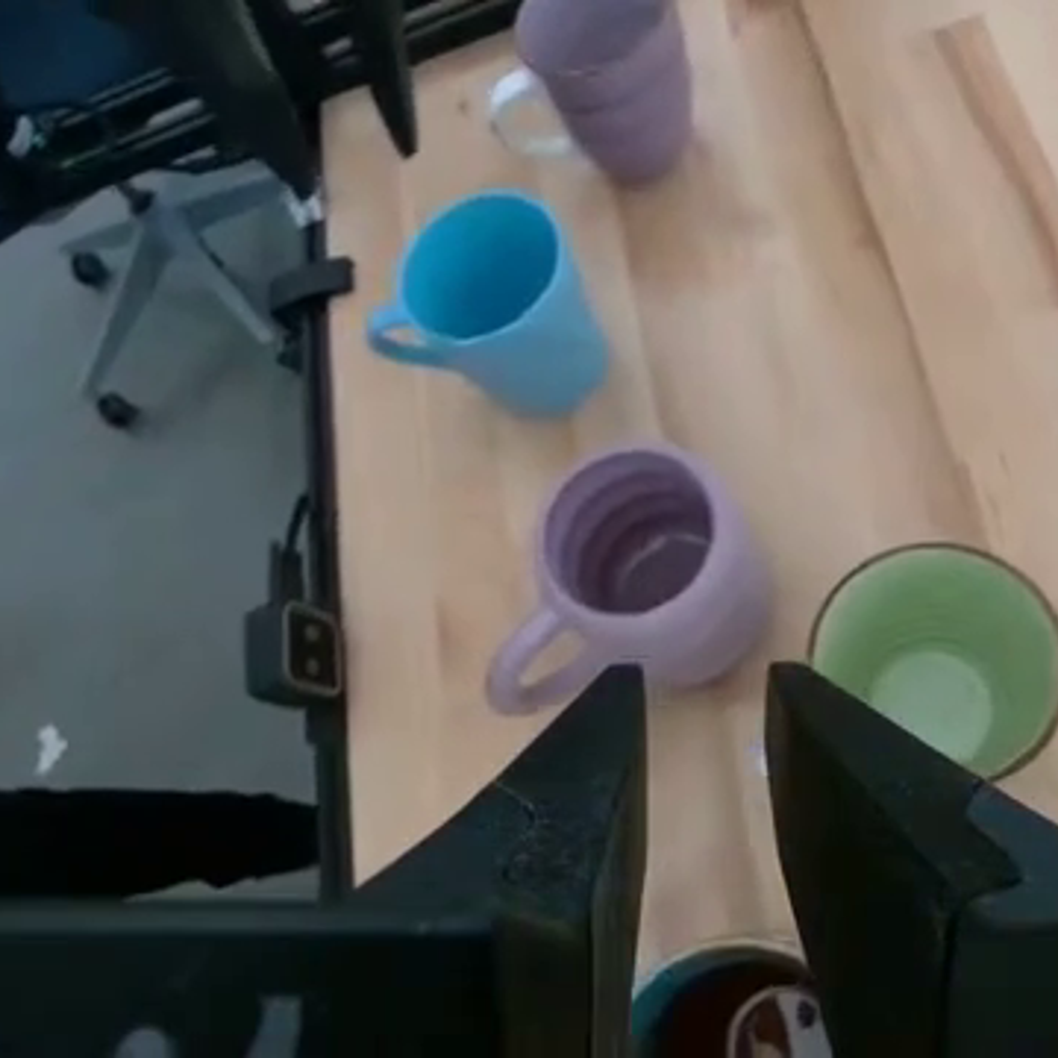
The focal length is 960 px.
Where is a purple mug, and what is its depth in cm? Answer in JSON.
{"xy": [603, 45], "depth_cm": 51.5}
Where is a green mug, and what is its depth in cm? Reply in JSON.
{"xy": [936, 642], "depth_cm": 40.7}
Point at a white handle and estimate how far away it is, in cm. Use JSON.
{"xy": [545, 145], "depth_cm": 55.4}
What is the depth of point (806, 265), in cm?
52.5
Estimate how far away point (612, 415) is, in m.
0.527
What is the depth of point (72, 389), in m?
1.877
